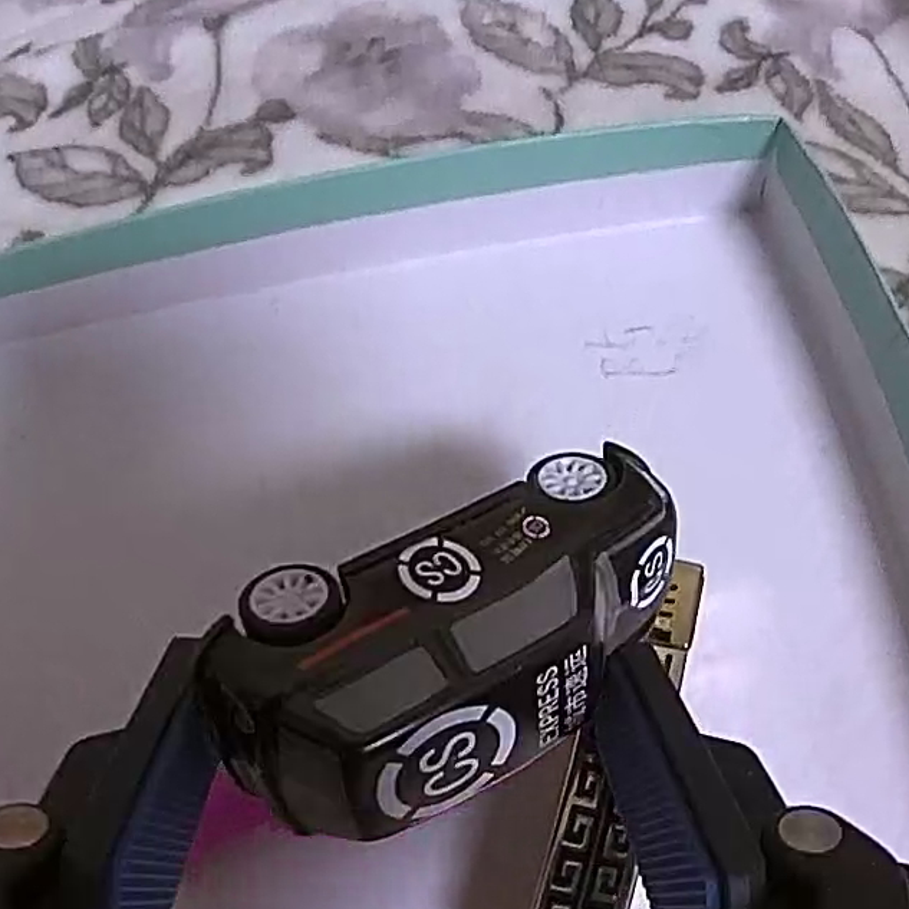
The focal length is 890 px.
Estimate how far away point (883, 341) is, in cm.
15.9
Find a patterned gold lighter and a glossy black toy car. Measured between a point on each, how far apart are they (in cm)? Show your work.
Patterned gold lighter: at (580, 908), depth ≈ 11.8 cm
Glossy black toy car: at (372, 694), depth ≈ 9.4 cm
Gap across the image ≈ 5.3 cm
Depth gap = 11.8 - 9.4 = 2.4 cm
Straight-line distance = √(gap across the image² + depth gap²) = √(5.3² + 2.4²) = 5.8 cm
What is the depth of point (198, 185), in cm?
23.9
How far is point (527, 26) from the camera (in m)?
0.25
